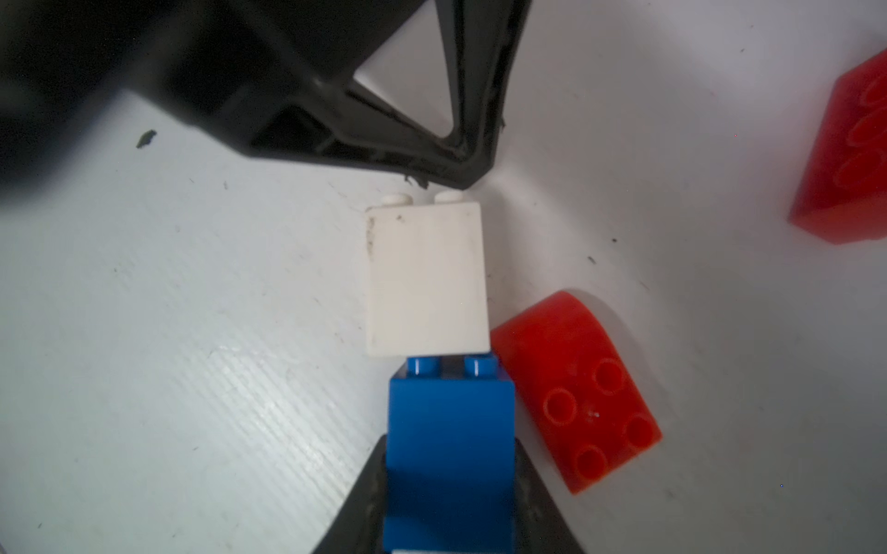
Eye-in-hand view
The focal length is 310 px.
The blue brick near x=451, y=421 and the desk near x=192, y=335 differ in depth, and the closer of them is the blue brick.
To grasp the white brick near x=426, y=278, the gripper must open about 0.035m.
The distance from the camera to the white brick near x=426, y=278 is 0.089m.
